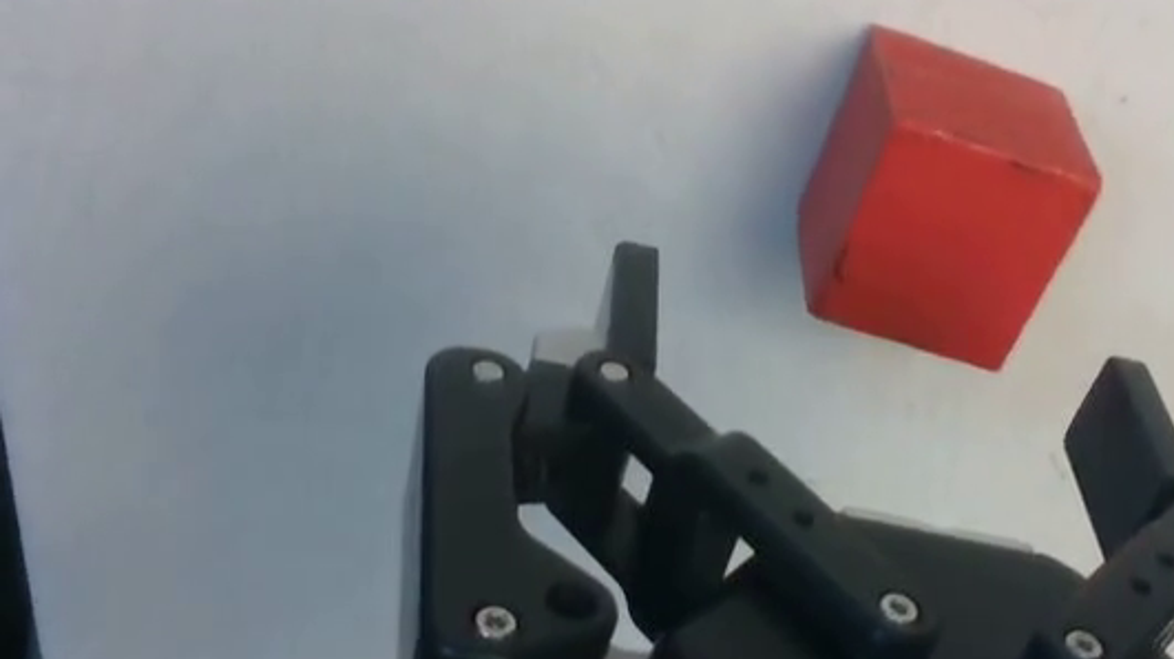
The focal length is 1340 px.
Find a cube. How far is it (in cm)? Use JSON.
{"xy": [949, 195], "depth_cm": 28.5}
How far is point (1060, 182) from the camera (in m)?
0.28
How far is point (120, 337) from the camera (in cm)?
37.4
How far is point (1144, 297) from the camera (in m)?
0.36
